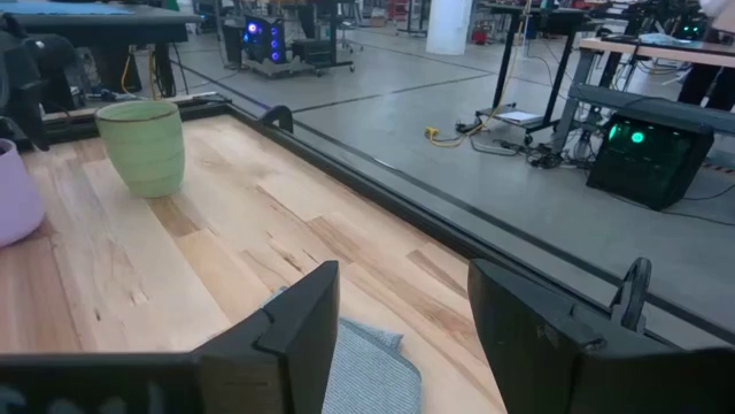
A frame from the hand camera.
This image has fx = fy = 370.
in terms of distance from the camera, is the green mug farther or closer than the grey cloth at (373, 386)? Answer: Farther.
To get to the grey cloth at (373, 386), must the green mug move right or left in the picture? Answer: Right.
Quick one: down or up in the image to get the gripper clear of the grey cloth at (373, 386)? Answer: Up.
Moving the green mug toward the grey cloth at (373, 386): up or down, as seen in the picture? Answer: Down.
